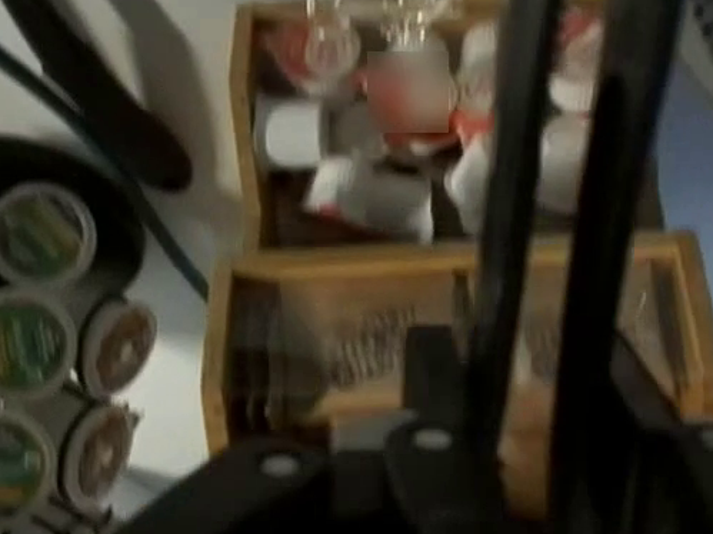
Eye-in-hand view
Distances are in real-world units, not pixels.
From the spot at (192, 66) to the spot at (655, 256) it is 22.8 cm.
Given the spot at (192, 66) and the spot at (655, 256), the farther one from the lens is the spot at (192, 66).
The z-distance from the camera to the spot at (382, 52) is 45.6 cm.
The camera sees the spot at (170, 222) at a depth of 58.7 cm.
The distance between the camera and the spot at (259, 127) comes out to 46.1 cm.
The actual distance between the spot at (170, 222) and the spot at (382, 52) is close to 18.7 cm.
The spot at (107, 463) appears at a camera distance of 52.7 cm.
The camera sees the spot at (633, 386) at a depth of 14.6 cm.
